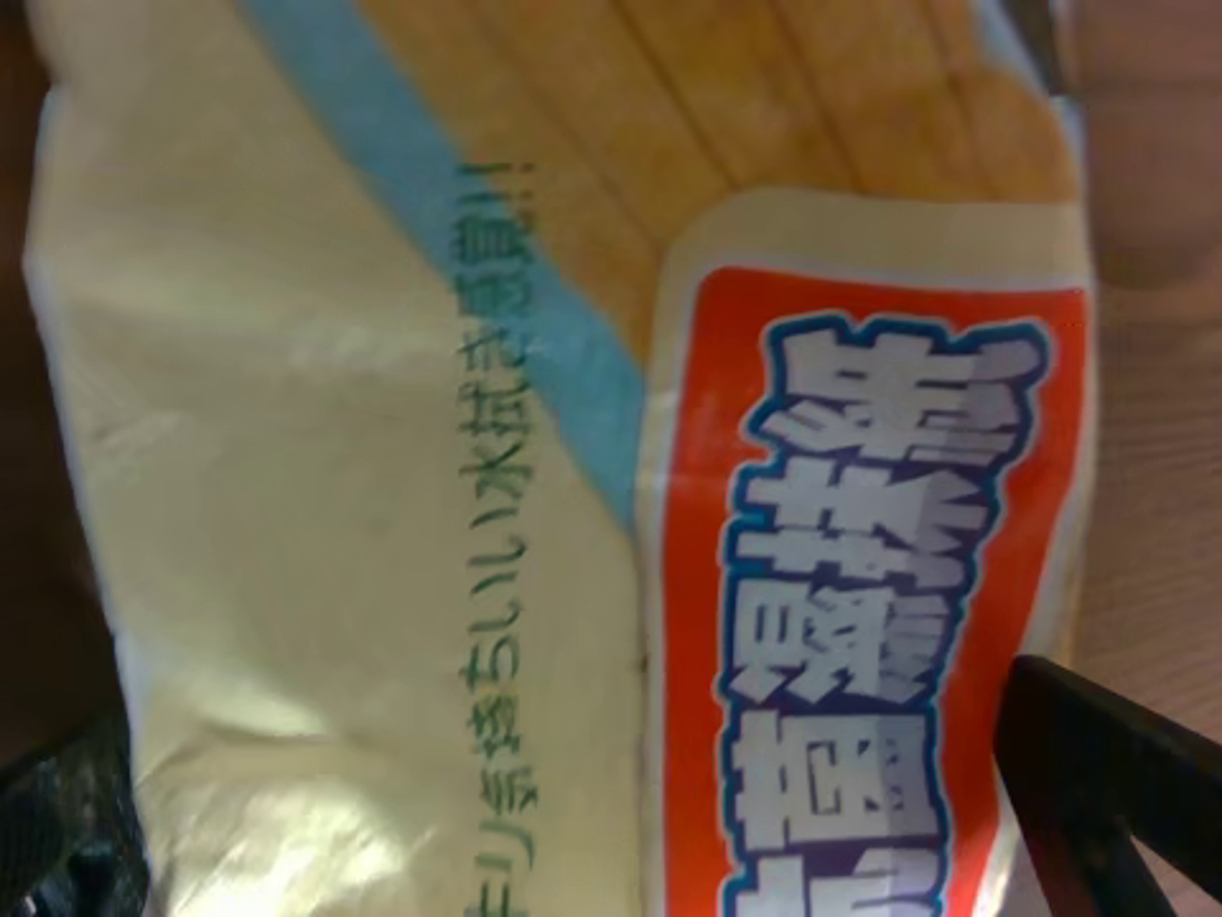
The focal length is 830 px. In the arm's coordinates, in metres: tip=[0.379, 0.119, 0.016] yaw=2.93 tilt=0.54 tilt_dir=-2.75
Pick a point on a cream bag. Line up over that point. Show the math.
Cream bag: pixel (383, 510)
Spot straight below the gripper: (532, 739)
Error right in the picture ≈ -0.015 m
Error up in the picture ≈ 0.027 m
Picture right, in the arm's axes = (cos(yaw), sin(yaw)) = (cos(2.93), sin(2.93)) = (-0.978, 0.210)
Picture up, in the arm's axes = (-sin(yaw), cos(yaw)) = (-0.210, -0.978)
Move = error right * picture right + error up * picture up = -0.015 * (-0.978, 0.210) + 0.027 * (-0.210, -0.978) = (0.009, -0.030) m
Goal = tip + move = (0.379, 0.119) + (0.009, -0.030) = (0.388, 0.089) m
Length of the move = sqrt(0.009^2 + (-0.030)^2) = 0.031 m
Lined up before moving (within 0.02 m)? 0.031 >= 0.02, so no
